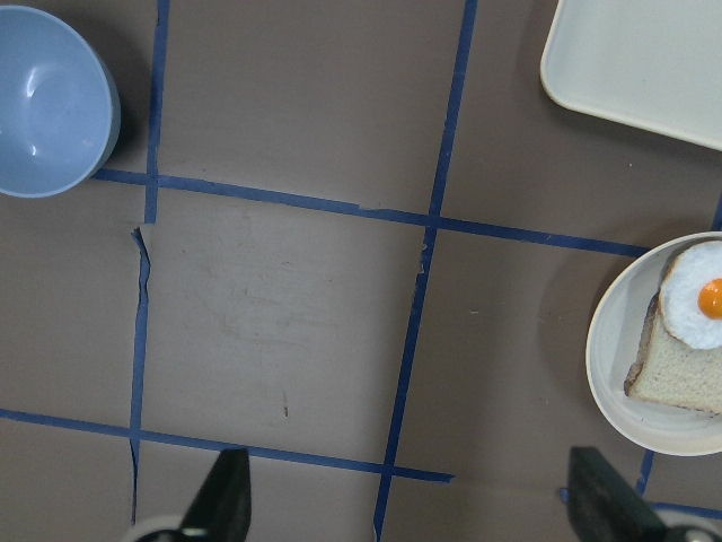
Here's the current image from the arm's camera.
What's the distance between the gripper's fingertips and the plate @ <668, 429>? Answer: 0.418m
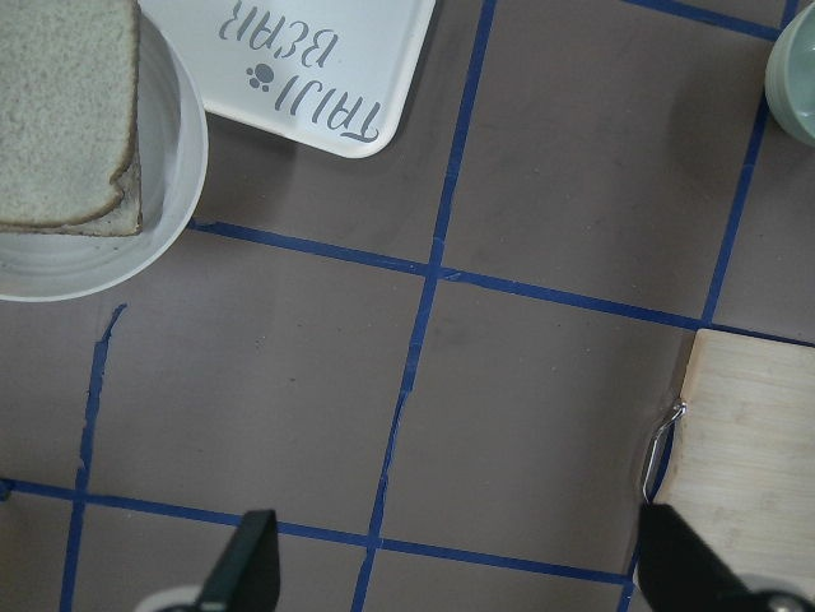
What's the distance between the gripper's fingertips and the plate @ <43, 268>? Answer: 0.352m
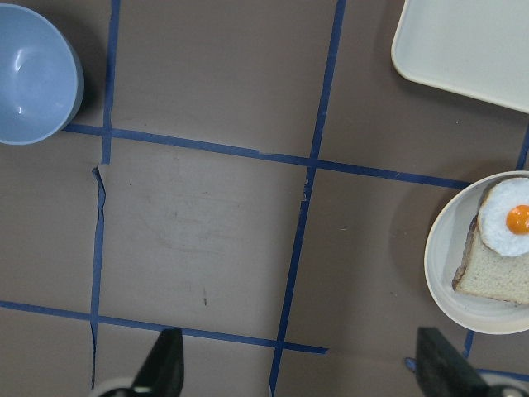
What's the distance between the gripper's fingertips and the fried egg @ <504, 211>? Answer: 0.372m
